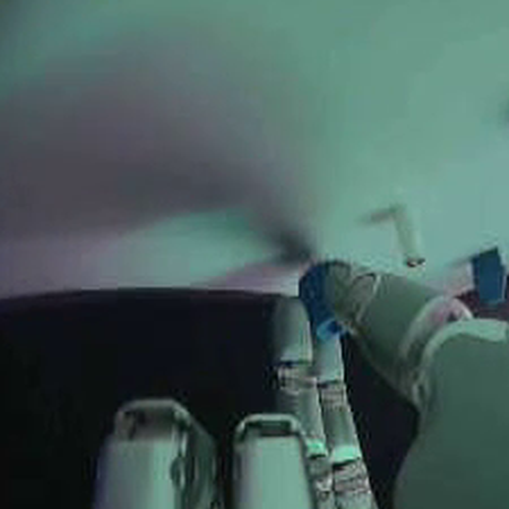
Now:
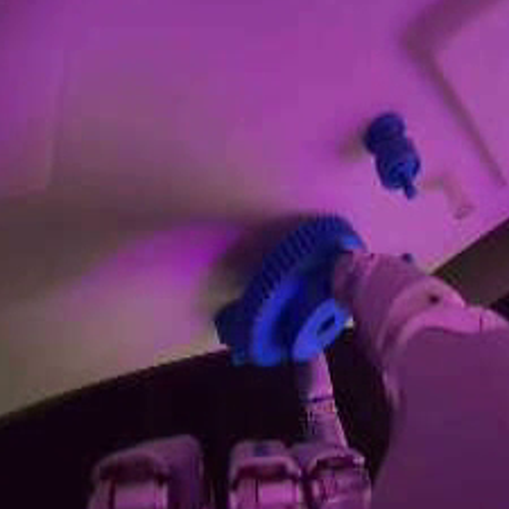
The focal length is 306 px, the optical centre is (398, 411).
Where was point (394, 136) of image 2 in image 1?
out of view
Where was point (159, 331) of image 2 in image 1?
[236, 245]
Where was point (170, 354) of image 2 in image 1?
[234, 280]
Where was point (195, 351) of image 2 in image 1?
[260, 287]
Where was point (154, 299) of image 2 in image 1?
[252, 198]
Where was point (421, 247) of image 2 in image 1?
out of view
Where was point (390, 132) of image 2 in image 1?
out of view
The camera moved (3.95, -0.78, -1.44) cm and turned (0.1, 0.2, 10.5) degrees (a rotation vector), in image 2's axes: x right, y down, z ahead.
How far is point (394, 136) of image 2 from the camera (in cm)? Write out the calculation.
Same point in image 1: out of view, so can't triangulate
Depth by eye ≈ 7.9 cm
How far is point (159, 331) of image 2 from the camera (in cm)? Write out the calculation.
Same point in image 1: (236, 245)
Lens distortion: too large to triangulate
Depth by eye ≈ 10.9 cm
